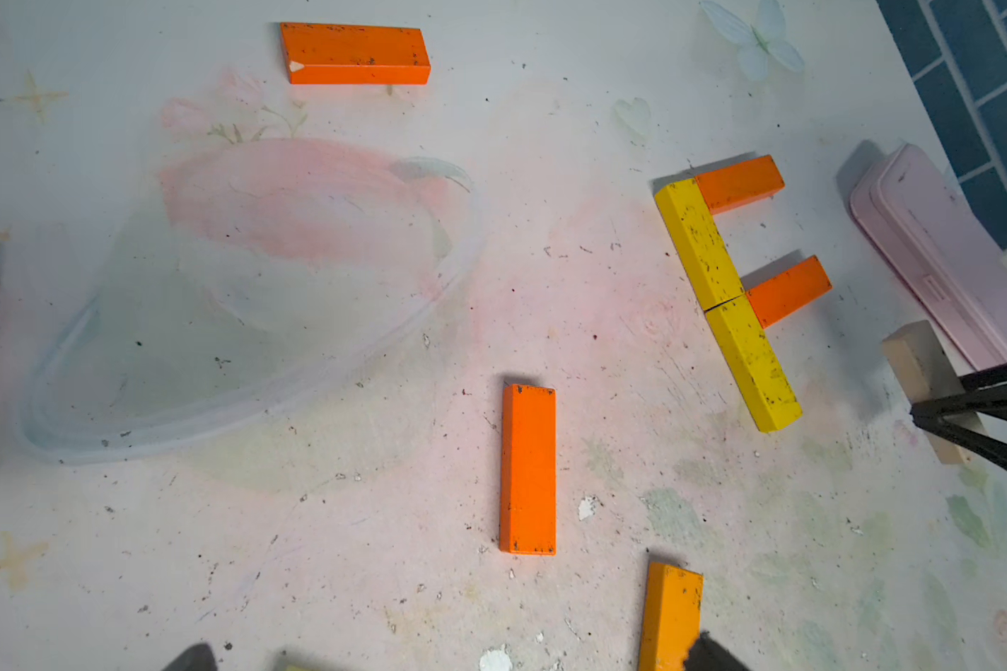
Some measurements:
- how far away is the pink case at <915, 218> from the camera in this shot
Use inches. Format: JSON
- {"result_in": 15.6}
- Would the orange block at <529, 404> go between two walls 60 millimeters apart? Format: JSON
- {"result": true}
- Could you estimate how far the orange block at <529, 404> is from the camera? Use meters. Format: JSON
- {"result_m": 0.276}
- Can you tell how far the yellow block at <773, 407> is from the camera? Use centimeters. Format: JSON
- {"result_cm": 32.7}
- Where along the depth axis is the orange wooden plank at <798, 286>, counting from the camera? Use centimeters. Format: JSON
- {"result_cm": 35.8}
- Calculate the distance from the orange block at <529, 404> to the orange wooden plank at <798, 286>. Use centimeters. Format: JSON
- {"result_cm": 24.4}
